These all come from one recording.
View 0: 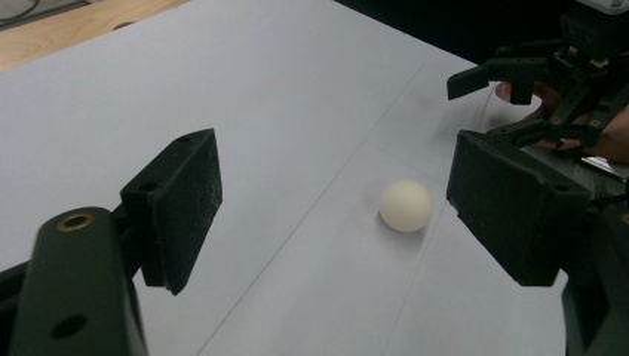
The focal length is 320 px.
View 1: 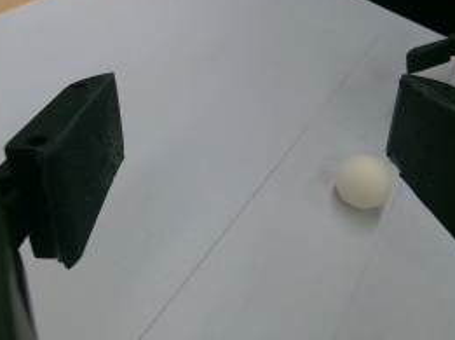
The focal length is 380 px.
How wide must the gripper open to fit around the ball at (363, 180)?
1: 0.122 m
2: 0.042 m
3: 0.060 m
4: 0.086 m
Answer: 2
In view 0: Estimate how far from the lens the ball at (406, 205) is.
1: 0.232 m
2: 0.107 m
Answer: 1
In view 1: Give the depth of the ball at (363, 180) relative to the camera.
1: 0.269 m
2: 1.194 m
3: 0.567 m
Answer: 1
